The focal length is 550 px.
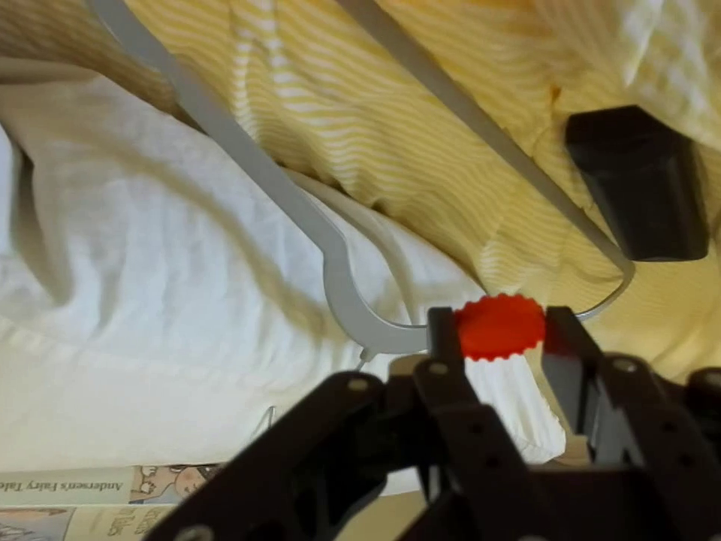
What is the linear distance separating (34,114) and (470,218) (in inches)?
9.71

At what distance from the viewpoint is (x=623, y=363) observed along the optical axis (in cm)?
12.3

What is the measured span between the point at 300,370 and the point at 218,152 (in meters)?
0.123

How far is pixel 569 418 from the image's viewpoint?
141mm

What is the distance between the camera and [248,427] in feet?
1.061

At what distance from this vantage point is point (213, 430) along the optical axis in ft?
0.999

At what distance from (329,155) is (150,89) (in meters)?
0.095

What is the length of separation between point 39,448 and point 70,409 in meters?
0.028

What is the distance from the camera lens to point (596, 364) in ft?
0.413

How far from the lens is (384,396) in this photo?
12.1 cm

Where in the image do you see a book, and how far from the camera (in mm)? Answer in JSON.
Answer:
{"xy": [10, 497], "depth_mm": 292}

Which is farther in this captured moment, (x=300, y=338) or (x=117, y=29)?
(x=300, y=338)

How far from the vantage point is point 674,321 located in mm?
503

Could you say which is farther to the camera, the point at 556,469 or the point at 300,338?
the point at 300,338

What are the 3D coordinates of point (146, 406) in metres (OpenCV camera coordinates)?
(-0.097, 0.062, 0.260)

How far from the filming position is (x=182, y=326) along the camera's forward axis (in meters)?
0.248

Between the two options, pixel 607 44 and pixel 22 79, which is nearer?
pixel 607 44

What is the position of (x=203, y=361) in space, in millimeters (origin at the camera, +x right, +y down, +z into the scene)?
(-73, 42, 264)
